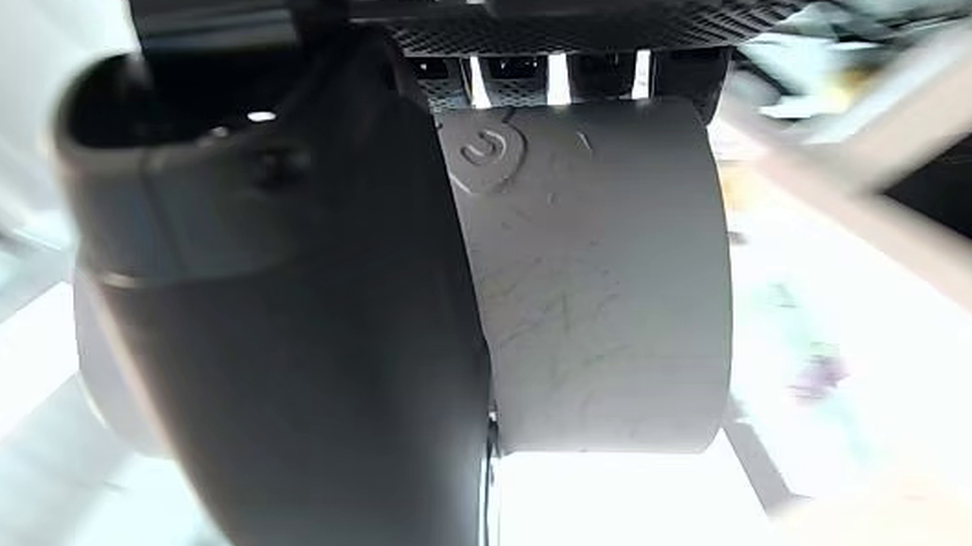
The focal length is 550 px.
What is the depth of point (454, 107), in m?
0.109
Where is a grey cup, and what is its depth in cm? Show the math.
Pixel: (592, 300)
Endpoints: (577, 107), (600, 452)
Apparent span = sqrt((600 - 577)^2 + (452 - 107)^2) = 346 px
Physical span ≈ 5.8 cm
Distance = focal length * physical span / apparent span = 550 * 5.8 / 346 = 9.2 cm
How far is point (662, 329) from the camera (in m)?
0.088
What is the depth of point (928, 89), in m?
0.551
